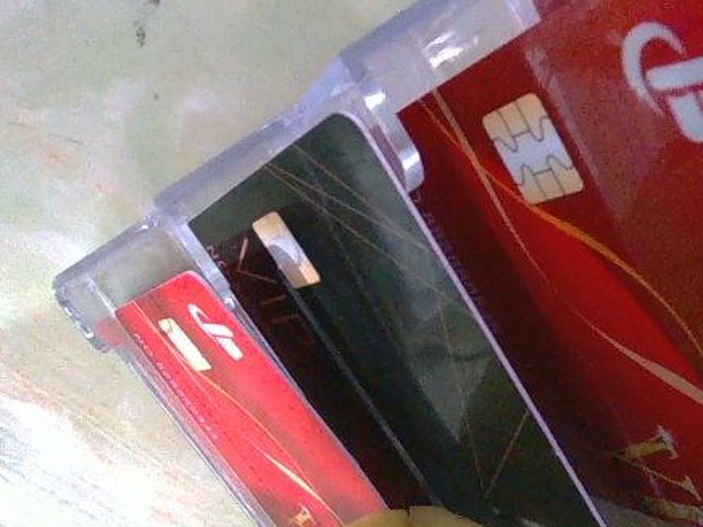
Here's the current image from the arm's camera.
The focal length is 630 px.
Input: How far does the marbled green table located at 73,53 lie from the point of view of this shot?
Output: 4.9 in
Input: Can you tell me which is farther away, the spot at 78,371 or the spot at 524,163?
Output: The spot at 78,371
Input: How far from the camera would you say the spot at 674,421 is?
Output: 2.8 in
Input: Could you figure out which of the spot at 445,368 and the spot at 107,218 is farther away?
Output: The spot at 107,218
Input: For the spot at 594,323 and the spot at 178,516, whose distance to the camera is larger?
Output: The spot at 178,516
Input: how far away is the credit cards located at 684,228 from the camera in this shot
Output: 2.3 in
